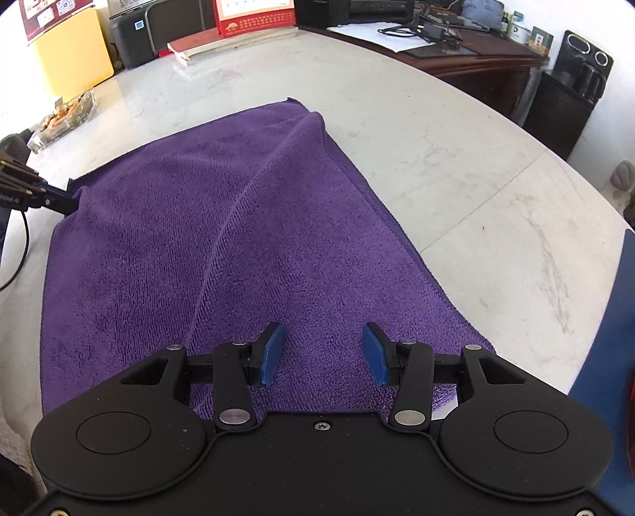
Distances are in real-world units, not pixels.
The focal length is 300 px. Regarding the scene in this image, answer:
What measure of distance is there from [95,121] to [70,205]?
0.288 meters

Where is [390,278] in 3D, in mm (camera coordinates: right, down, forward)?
(40, 9, 168)

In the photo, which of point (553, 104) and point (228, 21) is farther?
point (553, 104)

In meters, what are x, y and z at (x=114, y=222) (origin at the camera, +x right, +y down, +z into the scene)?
(-0.160, -0.032, 0.188)

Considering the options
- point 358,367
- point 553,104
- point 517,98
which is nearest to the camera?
point 358,367

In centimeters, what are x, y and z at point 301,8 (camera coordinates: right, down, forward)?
(-6.1, -77.7, 66.0)

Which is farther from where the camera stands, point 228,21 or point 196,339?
point 228,21

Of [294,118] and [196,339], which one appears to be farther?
[294,118]

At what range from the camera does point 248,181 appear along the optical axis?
0.686ft

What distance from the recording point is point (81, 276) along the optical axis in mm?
163

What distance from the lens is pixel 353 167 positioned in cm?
23.8

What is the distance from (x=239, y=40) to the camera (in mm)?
479

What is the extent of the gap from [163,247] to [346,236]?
0.120m

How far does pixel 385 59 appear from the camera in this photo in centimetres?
43.6

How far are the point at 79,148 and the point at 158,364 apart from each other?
1.480 feet

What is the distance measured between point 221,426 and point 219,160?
0.732ft

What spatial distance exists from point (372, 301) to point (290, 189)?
97 millimetres

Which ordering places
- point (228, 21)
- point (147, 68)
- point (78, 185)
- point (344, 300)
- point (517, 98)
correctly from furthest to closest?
point (517, 98) → point (147, 68) → point (228, 21) → point (78, 185) → point (344, 300)

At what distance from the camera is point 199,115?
323 millimetres

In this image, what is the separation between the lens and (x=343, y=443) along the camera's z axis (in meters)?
0.050

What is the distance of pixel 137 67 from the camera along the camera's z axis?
53.0 centimetres

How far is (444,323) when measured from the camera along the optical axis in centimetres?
14.8

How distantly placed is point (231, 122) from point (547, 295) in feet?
1.123
